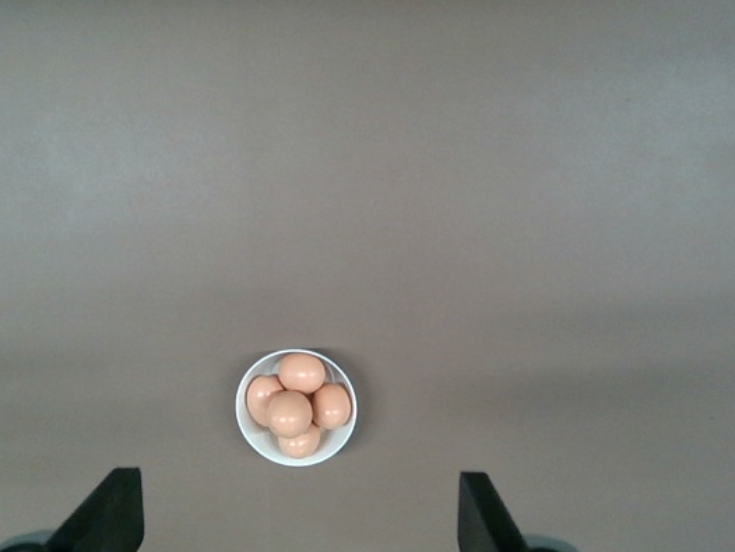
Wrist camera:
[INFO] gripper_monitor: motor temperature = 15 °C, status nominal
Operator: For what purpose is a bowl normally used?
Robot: Holding or serving food.
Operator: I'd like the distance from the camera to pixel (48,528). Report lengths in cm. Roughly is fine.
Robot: 58 cm
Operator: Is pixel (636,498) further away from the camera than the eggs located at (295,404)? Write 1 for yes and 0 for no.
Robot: 1
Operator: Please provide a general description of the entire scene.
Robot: The photo shows a white bowl holding several brown eggs, placed on a plain greyish-brown surface. Two dark gripper fingers are visible at the bottom edge of the view. The rest of the surface is empty.
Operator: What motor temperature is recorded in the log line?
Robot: The recorded motor temperature is 15 °C.
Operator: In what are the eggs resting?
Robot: In a white bowl.
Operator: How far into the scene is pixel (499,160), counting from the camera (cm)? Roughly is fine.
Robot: 54 cm
